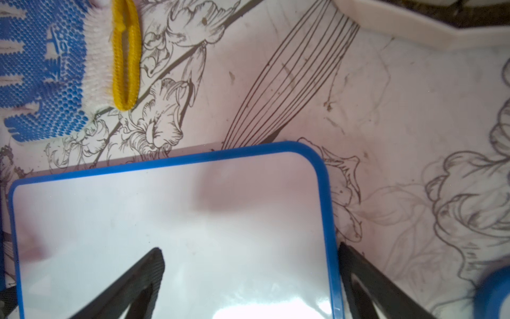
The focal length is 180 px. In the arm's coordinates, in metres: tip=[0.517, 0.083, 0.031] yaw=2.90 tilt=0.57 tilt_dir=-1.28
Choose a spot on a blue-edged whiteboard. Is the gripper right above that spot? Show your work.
Blue-edged whiteboard: pixel (234, 213)
Spot straight below the gripper: (260, 245)
Offset right in the image ≈ -0.017 m
Offset up in the image ≈ 0.018 m
Image right, in the arm's axes = (cos(yaw), sin(yaw)) = (cos(2.90), sin(2.90)) = (-0.971, 0.239)
Image up, in the arm's axes = (-sin(yaw), cos(yaw)) = (-0.239, -0.971)
Move = offset right · image right + offset up · image up = -0.017 · (-0.971, 0.239) + 0.018 · (-0.239, -0.971) = (0.012, -0.022) m
Goal = tip + move = (0.517, 0.083) + (0.012, -0.022) = (0.529, 0.061) m
Length of the move = √(0.012² + (-0.022)²) = 0.025 m
Lined up (within 0.02 m)? 0.025 ≥ 0.02, so no
